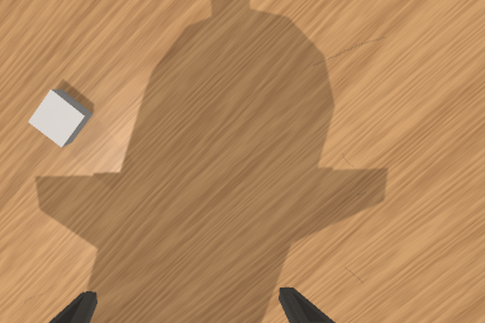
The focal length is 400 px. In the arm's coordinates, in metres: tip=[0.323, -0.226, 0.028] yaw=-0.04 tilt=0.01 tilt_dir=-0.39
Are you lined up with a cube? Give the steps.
Cube: pixel (60, 117)
Spot straight below the gripper: (186, 259)
Error right in the picture ~ -0.053 m
Error up in the picture ~ 0.074 m
Picture right, in the arm's axes = (cos(yaw), sin(yaw)) = (cos(-0.04), sin(-0.04)) = (0.999, -0.040)
Picture up, in the arm's axes = (-sin(yaw), cos(yaw)) = (0.040, 0.999)
Move = error right * picture right + error up * picture up = -0.053 * (0.999, -0.040) + 0.074 * (0.040, 0.999) = (-0.050, 0.076) m
Goal = tip + move = (0.323, -0.226) + (-0.050, 0.076) = (0.273, -0.150) m
Length of the move = sqrt((-0.050)**2 + 0.076**2) = 0.091 m
Lined up (within 0.02 m)? 0.091 >= 0.02, so no
